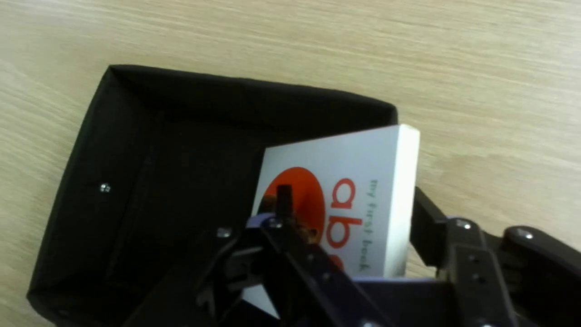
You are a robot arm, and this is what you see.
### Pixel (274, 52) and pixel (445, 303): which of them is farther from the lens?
pixel (274, 52)

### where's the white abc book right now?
it's partly inside the open black box.

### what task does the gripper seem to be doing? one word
packing

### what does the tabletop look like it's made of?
it looks like it's made of light wood.

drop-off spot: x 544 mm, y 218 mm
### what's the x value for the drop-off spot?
the x value for the drop-off spot is 544 mm.

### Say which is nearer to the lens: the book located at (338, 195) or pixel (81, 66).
book located at (338, 195)

